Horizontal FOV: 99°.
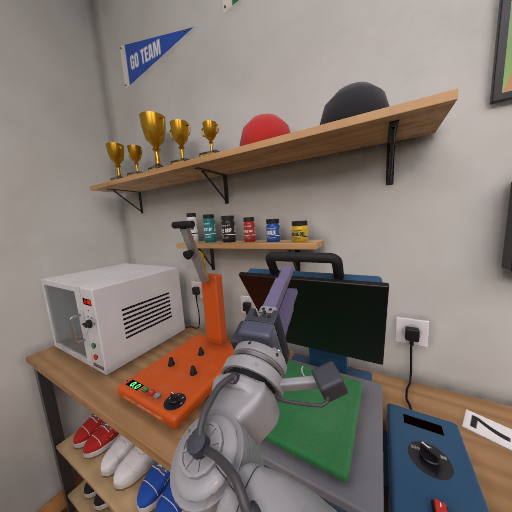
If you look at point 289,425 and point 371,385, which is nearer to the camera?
point 289,425

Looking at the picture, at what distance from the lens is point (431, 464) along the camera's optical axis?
1.309ft

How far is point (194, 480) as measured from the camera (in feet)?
0.498

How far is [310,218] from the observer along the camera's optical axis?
77.8 cm

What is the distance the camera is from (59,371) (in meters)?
0.838

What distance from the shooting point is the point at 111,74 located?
3.864 feet

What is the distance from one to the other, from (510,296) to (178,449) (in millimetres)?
816

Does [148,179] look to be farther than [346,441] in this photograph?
Yes

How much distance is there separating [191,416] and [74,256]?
39.95 inches

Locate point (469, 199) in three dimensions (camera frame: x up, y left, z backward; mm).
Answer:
(148, -558, -568)

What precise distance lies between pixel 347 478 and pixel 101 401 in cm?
71.2

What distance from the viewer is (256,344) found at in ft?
0.777

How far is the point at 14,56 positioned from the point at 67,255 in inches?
33.95

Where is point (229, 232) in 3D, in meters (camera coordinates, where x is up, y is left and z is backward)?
(0.093, 0.105, -0.864)

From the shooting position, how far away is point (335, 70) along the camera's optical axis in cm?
66.8

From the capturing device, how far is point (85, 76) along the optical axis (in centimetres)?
114.0

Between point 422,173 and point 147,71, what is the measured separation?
4.150 feet

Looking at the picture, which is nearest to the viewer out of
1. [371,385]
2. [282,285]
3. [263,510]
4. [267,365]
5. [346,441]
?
[263,510]

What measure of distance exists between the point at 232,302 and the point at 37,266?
2.984 ft

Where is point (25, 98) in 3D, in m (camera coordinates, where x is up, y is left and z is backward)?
(0.689, 1.008, -0.951)

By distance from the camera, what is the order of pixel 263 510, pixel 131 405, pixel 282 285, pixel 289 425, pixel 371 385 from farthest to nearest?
1. pixel 131 405
2. pixel 371 385
3. pixel 289 425
4. pixel 282 285
5. pixel 263 510

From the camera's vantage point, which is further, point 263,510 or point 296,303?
point 296,303

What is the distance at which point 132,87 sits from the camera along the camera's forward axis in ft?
3.657
